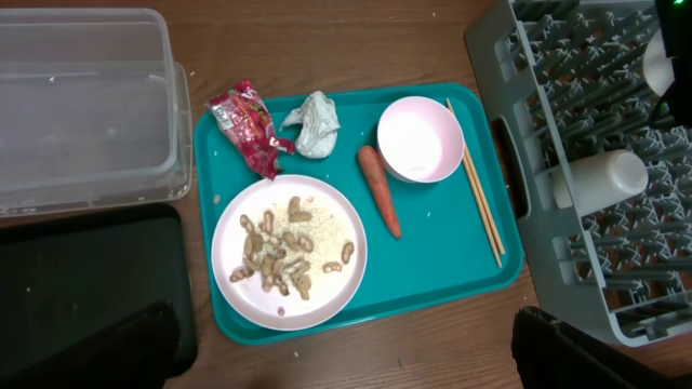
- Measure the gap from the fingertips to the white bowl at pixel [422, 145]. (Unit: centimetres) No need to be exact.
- About 43cm.
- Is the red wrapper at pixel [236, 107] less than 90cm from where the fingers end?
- yes
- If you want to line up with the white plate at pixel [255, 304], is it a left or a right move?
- Left, as far as I can tell.
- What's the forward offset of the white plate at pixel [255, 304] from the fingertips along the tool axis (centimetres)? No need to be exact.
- I'd say 25cm.
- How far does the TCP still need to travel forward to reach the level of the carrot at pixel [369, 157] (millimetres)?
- 365mm ahead.
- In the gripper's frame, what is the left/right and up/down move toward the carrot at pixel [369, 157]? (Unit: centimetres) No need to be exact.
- It's 3cm to the right and 9cm down in the gripper's frame.
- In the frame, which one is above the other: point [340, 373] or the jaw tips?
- The jaw tips appear above point [340, 373] in the frame.
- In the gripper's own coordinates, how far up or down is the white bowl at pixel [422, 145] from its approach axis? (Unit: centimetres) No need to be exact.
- Move the gripper 8cm down.
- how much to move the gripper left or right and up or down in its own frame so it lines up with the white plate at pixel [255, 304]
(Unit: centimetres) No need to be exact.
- Go 11cm to the left and 23cm down.
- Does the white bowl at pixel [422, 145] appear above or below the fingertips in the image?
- In the image, the white bowl at pixel [422, 145] is above the fingertips.
